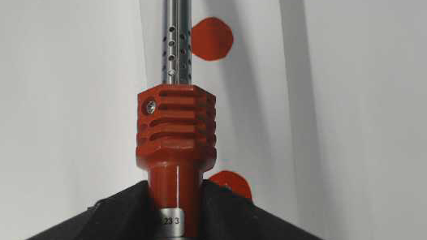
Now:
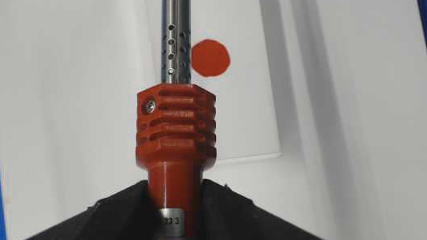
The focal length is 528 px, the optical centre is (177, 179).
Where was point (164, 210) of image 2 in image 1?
moved
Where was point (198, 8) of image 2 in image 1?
hidden
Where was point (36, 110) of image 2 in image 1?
[19, 231]
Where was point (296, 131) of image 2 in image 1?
out of view
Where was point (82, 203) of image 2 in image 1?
out of view
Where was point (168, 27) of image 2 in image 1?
moved
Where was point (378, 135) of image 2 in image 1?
out of view
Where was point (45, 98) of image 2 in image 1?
[30, 216]
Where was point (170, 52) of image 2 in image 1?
moved
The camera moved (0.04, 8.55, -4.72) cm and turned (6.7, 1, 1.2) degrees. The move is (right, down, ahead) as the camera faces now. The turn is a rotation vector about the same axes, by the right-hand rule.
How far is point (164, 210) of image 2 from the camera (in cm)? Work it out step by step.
Same point in image 1: it moved, so can't triangulate
Depth ≈ 14.6 cm
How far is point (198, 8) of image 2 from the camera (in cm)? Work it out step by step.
Same point in image 1: hidden, so can't triangulate
Depth ≈ 25.2 cm
